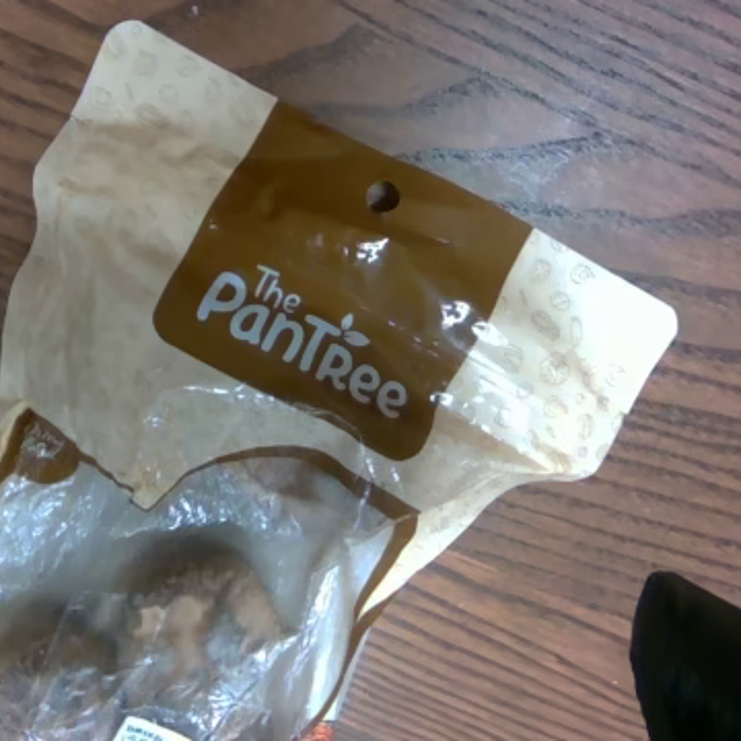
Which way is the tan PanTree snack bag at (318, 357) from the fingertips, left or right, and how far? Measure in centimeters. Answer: right: 1.1 centimeters
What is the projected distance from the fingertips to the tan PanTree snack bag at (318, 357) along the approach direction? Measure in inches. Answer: 2.7 inches
